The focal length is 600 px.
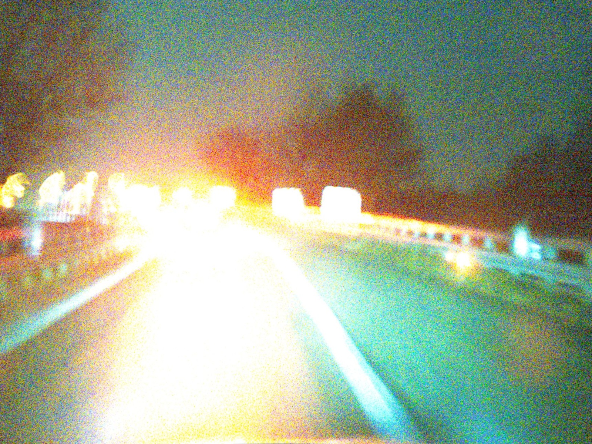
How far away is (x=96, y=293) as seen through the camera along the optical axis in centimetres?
1104

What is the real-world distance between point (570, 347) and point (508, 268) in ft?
17.8

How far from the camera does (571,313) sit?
9102mm

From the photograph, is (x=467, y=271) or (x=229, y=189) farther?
(x=229, y=189)

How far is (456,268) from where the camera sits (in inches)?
567

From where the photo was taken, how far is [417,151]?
38.0 m

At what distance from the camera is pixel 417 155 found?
38.6 metres

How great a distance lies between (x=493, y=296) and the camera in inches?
443

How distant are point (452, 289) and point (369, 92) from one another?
97.5 ft

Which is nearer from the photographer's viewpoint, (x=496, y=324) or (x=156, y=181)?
(x=496, y=324)

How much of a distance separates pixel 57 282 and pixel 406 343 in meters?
7.91

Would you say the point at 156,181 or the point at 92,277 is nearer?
the point at 92,277

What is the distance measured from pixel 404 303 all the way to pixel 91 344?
5.33 meters

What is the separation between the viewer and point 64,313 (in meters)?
8.72

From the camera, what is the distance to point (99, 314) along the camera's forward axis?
8685 mm

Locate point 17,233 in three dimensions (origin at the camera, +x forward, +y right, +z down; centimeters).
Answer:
(1095, -516, 20)

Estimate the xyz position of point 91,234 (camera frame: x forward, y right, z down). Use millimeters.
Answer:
(16920, -5854, 347)

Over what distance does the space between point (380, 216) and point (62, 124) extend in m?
16.1

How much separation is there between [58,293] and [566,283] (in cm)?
923

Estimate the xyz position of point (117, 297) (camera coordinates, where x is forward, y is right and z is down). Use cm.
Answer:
(1049, -315, 127)

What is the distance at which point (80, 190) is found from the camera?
78373mm

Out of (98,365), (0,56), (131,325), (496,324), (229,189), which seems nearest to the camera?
(98,365)

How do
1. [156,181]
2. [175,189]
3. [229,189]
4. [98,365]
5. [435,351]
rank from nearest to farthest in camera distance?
[98,365], [435,351], [229,189], [175,189], [156,181]
